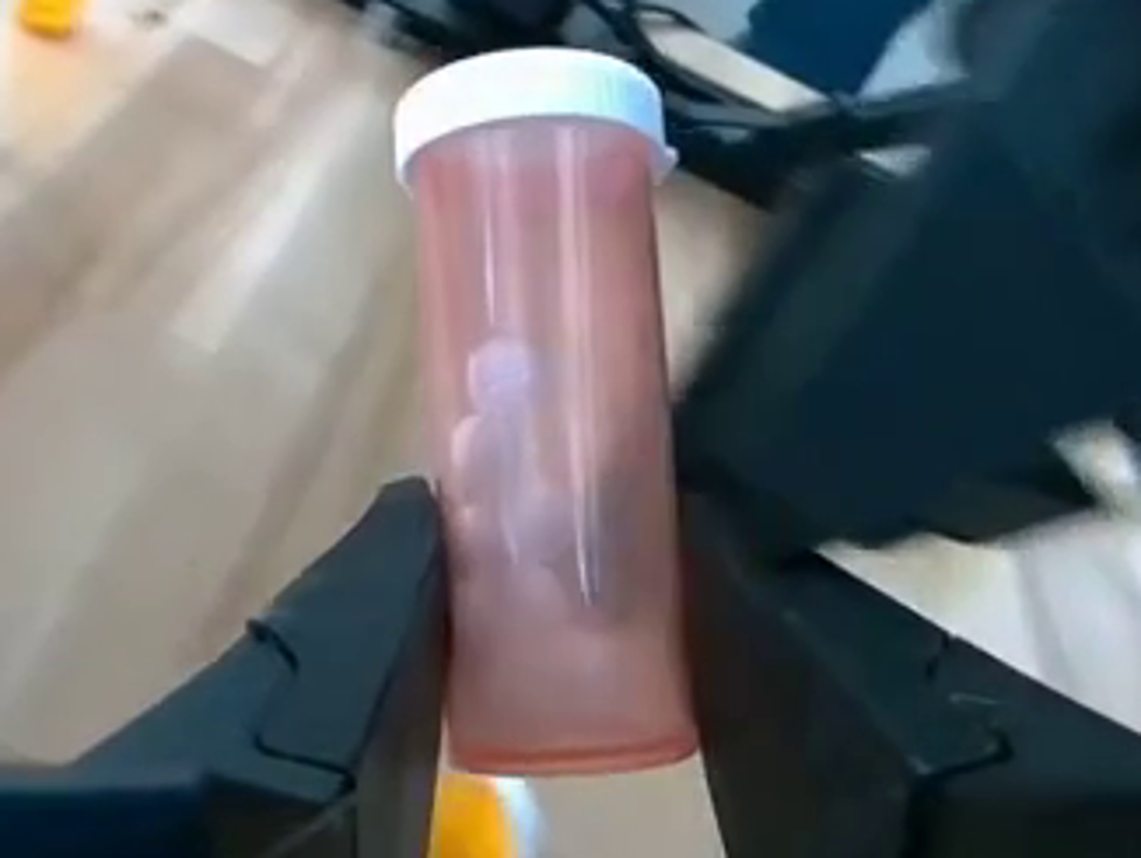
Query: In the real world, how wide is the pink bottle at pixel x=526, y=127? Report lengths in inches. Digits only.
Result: 0.9
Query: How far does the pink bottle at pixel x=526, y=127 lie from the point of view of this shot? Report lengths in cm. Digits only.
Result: 10.5
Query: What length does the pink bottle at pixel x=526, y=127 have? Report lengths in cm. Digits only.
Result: 6.5
